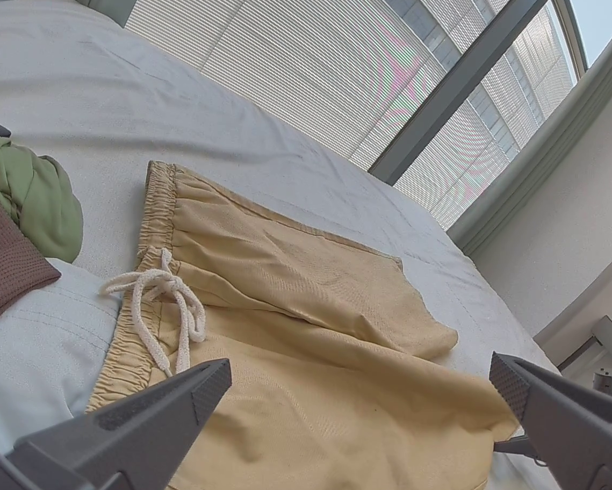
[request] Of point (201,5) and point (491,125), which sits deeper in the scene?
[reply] point (491,125)
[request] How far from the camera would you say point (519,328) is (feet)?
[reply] 3
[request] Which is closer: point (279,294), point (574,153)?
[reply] point (279,294)
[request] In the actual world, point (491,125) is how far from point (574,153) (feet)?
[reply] 3
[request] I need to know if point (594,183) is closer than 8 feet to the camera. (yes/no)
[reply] yes
